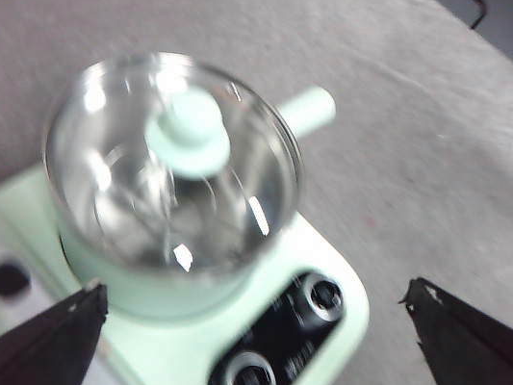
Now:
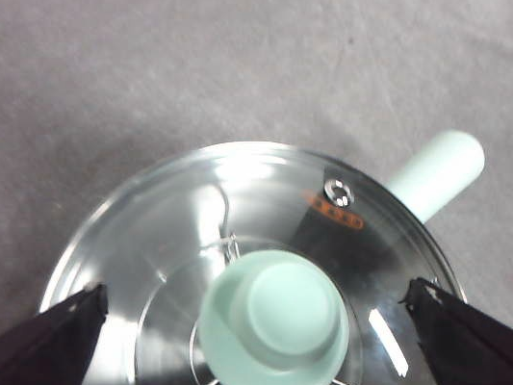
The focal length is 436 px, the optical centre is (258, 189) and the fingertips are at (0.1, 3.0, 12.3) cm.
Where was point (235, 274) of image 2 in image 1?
[169, 106]
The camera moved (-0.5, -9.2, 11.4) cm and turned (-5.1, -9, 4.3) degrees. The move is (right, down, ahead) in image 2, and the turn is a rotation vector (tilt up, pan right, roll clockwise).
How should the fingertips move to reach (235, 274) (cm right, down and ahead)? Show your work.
Match in image 1: (169, 106)
Lens distortion: small
Corrected for the turn = (169, 106) rotated by (5.1, 9, -4.3) degrees = (230, 72)
Disparity in y = 72 - 274 = -202 px
Pixels from centre = 72 - 189 = -117 px
Depth = (focal length * move down - pixels from centre * move ahead) / disparity = (436 * (-9.2) - (-117) * 11.4) / (-202) = (-4011.2 - (-1333.8)) / (-202) = -2677.4 / (-202) = 13.3 cm
Right of the camera = (x - centre x) * depth / focal length = (235 - 258) * 13.3 / 436 = -0.7 cm
Down from the camera = (y - centre y) * depth / focal length = (274 - 189) * 13.3 / 436 = 2.6 cm
Offset = (right, down, depth) - fingertips = (-0.7, 2.6, 13.3) - (0.1, 3.0, 12.3) = (-0.8, -0.4, 1.0) cm
Is that point where the fingertips would close? maybe
